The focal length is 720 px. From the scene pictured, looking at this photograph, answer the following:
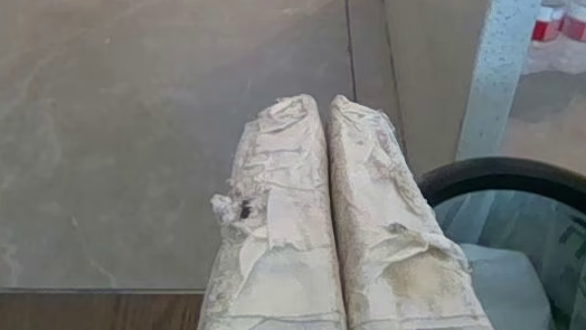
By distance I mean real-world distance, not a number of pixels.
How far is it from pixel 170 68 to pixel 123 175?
0.224 metres

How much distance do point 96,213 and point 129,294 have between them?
0.137 metres

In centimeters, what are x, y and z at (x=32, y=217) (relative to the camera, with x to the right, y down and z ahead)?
(-34.2, 6.9, 92.3)

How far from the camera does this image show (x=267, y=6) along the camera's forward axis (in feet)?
4.033

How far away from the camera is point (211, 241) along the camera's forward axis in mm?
905

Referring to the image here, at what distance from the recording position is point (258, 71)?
1.117m

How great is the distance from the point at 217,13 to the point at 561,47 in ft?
1.829

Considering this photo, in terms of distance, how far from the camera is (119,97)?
1.073 meters

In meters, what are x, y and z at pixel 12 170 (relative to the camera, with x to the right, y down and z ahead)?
(-0.390, 0.008, 0.976)

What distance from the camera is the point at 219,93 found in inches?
42.59

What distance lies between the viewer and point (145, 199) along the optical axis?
0.945 metres

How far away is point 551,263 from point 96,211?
1.889 feet

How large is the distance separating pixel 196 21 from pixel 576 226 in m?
0.803

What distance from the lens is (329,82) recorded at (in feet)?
3.613

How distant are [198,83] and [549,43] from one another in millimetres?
548

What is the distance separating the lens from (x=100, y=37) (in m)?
1.172

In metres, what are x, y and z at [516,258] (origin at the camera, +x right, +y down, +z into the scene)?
(0.182, 0.077, 0.598)

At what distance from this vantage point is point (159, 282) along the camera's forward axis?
0.861 metres
